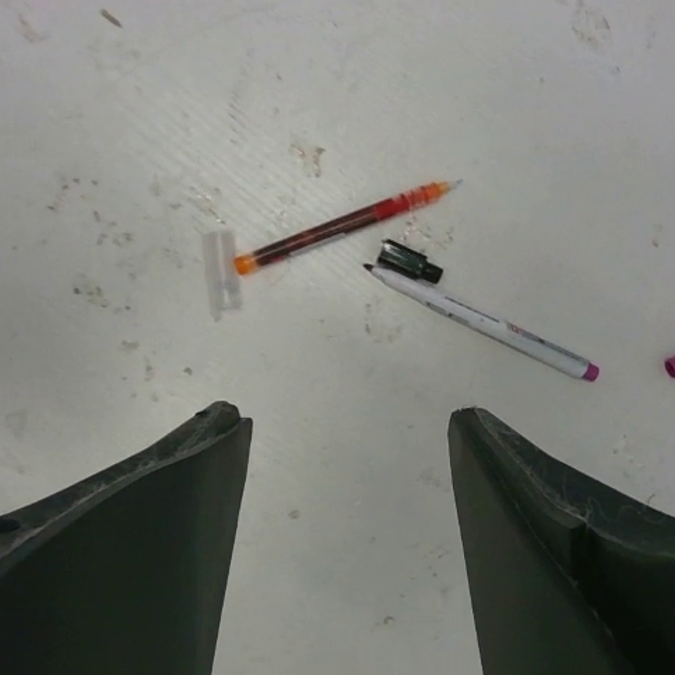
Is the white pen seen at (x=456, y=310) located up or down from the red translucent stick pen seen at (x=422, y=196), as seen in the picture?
down

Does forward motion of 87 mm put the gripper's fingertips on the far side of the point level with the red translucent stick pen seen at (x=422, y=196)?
No

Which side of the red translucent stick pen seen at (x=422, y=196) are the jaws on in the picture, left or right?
left

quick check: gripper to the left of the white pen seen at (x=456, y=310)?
Yes

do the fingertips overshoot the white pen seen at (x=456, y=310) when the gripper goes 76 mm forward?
No

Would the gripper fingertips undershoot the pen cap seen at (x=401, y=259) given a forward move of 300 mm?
No

